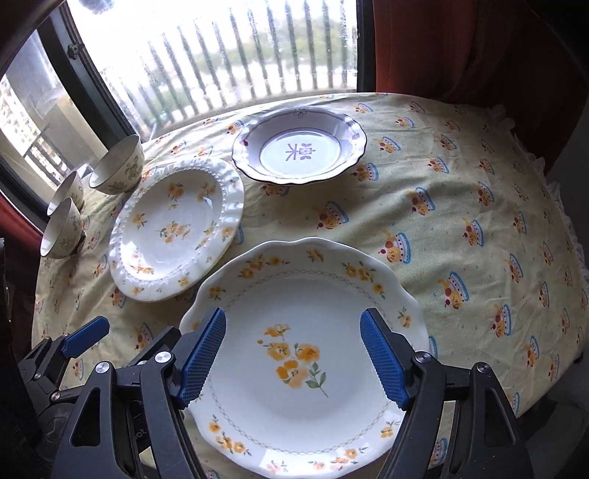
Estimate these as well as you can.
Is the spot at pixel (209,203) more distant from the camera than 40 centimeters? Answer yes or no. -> No.
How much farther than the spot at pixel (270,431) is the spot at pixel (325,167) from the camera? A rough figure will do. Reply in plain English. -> 12 centimeters more distance.
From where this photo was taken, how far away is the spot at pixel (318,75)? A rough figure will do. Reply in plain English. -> 155 centimeters.
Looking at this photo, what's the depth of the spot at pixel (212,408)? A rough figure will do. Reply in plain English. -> About 16 centimeters.
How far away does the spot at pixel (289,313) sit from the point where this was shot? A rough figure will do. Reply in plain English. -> Close to 20 centimeters.
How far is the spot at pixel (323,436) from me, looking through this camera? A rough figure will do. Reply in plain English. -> 15 centimeters, roughly.
